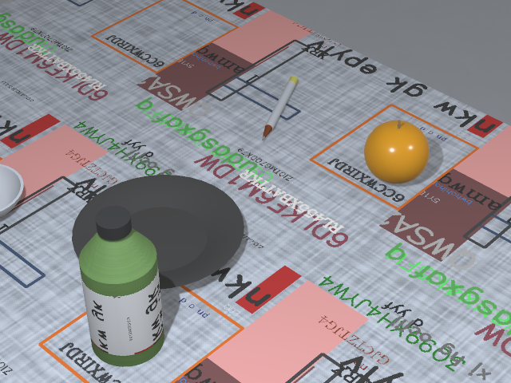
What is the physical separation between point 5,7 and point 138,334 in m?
0.67

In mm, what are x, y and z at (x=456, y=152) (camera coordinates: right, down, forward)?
(224, -43, 1268)

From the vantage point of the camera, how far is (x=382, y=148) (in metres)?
1.19

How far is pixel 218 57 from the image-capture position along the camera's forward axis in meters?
1.42

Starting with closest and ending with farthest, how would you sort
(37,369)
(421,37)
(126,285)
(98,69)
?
(126,285) → (37,369) → (98,69) → (421,37)

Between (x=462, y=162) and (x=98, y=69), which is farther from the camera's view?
(x=98, y=69)

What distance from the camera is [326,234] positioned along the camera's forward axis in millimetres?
1166

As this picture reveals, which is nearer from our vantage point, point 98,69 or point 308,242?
point 308,242

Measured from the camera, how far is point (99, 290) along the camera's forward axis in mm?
974

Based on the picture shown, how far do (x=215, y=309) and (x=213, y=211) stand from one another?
0.435 feet

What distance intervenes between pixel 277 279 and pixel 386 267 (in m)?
0.11

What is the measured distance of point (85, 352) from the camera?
3.433ft

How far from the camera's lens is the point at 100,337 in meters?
1.02

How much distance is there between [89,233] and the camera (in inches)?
45.40

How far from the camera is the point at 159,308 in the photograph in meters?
1.02

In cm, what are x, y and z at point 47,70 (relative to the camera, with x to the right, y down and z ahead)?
(-25.7, -14.9, 140.4)

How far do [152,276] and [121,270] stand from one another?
0.03 metres
